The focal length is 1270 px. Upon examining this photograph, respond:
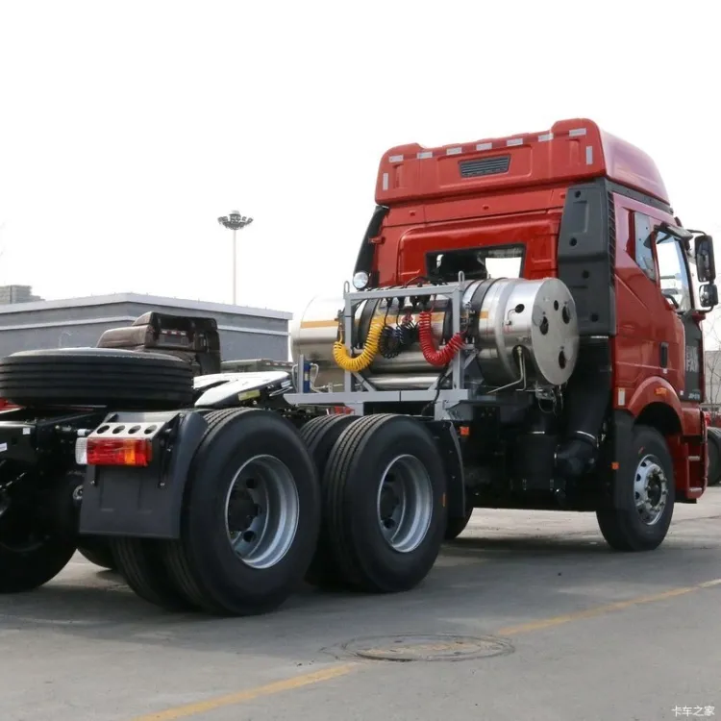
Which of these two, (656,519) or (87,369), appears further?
(656,519)

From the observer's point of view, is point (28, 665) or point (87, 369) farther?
point (87, 369)

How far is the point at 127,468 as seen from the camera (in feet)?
23.8

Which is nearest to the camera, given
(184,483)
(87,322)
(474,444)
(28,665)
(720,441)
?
(28,665)

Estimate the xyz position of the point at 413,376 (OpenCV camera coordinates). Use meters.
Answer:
(0.44, 0.13, 10.45)

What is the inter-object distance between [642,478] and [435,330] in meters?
2.61

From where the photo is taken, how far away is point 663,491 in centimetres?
1168

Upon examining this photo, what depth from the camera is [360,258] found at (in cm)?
1220

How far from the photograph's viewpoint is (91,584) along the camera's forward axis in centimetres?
931

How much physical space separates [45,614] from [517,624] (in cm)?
287

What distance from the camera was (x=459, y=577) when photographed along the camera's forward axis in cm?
964

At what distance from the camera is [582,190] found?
36.5 ft

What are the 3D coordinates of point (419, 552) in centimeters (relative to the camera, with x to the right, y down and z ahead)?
(42, 135, 889)

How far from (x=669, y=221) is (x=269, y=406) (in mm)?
4350

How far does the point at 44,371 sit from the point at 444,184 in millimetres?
5173

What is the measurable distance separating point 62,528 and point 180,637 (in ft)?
5.36

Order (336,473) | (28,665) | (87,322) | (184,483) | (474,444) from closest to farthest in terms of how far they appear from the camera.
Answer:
(28,665) → (184,483) → (336,473) → (474,444) → (87,322)

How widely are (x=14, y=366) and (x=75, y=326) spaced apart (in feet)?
89.7

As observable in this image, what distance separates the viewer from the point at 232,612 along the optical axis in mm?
7406

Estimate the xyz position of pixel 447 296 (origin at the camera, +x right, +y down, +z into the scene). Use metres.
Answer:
(0.70, -0.52, 10.24)

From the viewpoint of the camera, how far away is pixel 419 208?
476 inches

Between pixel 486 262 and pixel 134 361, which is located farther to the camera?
pixel 486 262

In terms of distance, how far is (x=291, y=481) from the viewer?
7957mm
